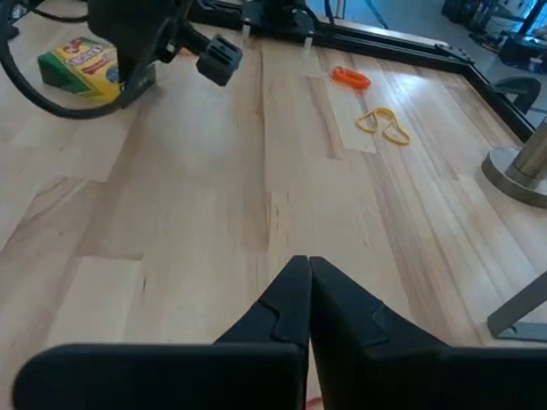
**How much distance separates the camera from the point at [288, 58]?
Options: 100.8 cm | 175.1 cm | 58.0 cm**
58.0 cm

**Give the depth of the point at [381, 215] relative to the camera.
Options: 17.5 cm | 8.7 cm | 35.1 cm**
35.1 cm

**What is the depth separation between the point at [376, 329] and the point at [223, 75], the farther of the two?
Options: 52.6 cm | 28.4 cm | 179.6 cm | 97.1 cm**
28.4 cm

